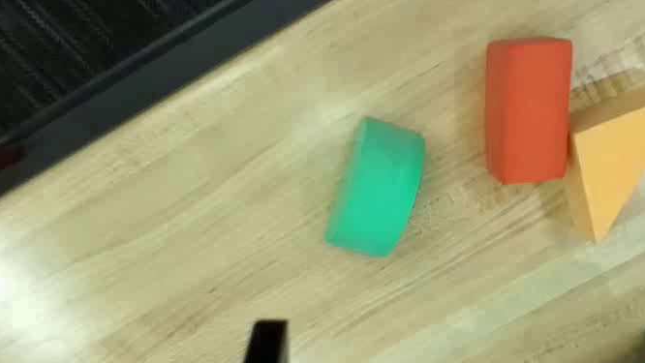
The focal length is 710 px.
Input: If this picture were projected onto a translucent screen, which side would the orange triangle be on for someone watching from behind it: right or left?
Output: Left.
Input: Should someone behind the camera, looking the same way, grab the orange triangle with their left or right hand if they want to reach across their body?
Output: Left.
